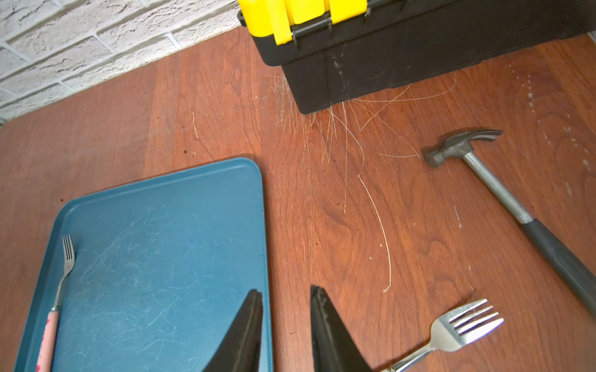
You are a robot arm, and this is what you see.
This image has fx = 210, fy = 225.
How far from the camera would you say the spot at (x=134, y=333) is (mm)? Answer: 262 millimetres
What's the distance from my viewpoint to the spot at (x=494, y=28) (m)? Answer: 0.196 metres
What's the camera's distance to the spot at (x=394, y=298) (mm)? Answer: 199 millimetres
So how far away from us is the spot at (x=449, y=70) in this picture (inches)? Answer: 9.5 inches
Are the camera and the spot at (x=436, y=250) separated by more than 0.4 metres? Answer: No
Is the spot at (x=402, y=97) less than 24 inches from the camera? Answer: Yes
